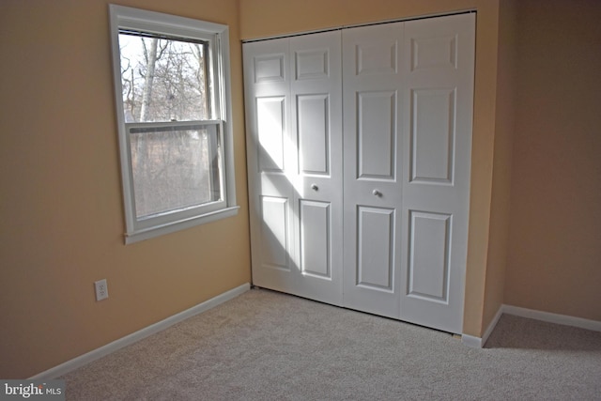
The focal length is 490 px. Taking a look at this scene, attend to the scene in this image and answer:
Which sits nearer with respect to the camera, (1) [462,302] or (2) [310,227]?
(1) [462,302]

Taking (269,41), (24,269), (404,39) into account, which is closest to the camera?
(24,269)

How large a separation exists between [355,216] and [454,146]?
80cm

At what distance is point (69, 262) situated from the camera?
2.62 meters

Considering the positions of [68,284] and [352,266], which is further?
[352,266]

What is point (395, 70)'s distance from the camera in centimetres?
292

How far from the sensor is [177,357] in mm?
2814

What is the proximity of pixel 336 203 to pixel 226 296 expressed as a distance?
110 centimetres

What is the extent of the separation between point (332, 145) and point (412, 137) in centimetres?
56

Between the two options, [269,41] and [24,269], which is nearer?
[24,269]

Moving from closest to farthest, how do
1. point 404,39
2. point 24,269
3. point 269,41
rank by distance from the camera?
point 24,269 < point 404,39 < point 269,41

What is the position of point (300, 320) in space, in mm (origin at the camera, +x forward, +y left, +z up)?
(3260, 3, -801)

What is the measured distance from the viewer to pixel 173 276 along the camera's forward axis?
3.22 meters

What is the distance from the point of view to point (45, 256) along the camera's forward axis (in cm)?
251

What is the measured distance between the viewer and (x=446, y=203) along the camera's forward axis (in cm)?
288

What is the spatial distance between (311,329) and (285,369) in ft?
1.67

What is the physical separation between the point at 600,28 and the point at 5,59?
10.4 feet

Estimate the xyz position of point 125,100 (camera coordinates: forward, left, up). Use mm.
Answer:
(2869, 1027, 584)

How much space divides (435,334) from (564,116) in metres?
1.56

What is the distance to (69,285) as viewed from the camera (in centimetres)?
263

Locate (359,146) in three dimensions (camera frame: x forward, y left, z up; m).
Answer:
(3.14, -0.38, 0.34)

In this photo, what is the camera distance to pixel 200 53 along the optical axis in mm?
3350

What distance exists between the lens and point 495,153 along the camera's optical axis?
2734 mm
